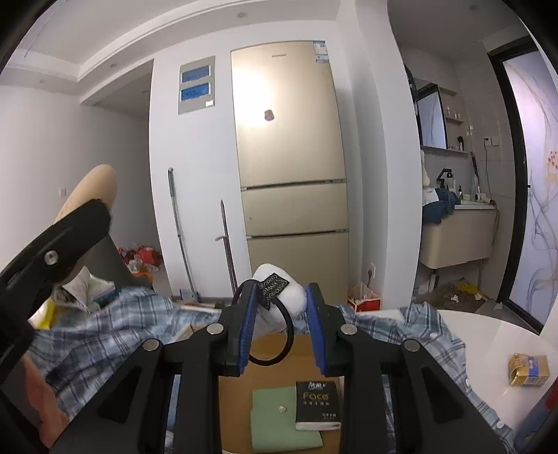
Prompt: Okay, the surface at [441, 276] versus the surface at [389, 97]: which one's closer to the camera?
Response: the surface at [389, 97]

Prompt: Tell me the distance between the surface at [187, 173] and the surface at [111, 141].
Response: approximately 1.97 m

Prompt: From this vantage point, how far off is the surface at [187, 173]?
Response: approximately 1.55 m

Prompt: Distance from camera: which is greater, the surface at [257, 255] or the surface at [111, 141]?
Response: the surface at [111, 141]

